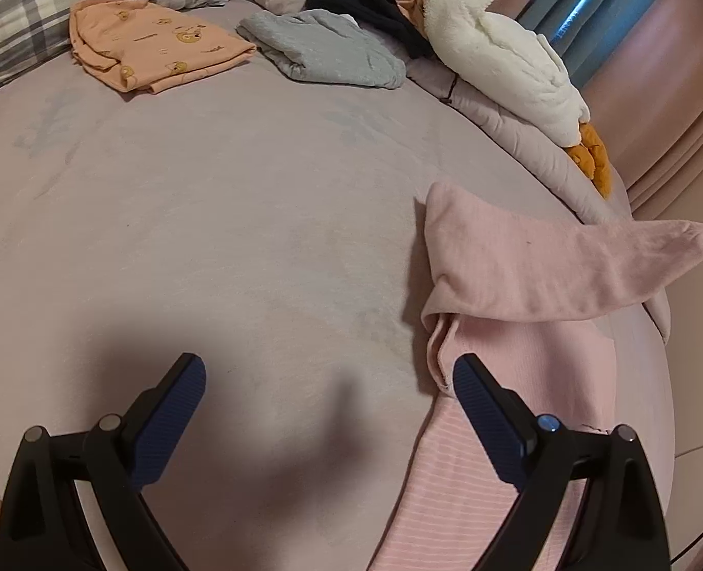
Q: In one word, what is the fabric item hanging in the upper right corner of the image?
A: Curtain
Q: Is the bed @ [230, 241] in front of the folded grey garment @ [327, 48], as seen from the camera? (yes/no)
A: yes
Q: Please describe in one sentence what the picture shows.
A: A two-jawed gripper is positioned over a pale bed on which a pink garment lies partly folded, with folded orange and grey garments and a white plush toy near the far edge.
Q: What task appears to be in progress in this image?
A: Folding clothes
Q: Of the two, the white plush goose @ [496, 58] and the folded orange garment @ [151, 43], which is closest to the camera?
A: the folded orange garment
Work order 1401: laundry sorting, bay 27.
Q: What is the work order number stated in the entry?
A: 1401
